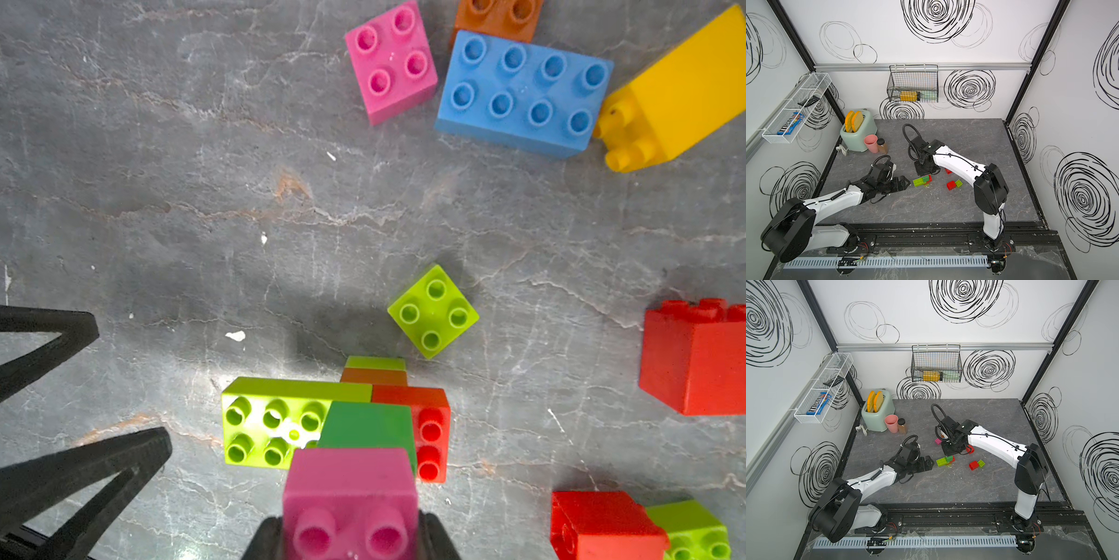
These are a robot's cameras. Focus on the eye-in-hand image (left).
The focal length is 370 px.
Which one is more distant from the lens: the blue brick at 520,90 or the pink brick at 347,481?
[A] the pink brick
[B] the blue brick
[B]
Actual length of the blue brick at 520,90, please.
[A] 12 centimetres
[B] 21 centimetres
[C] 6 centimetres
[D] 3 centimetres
[C]
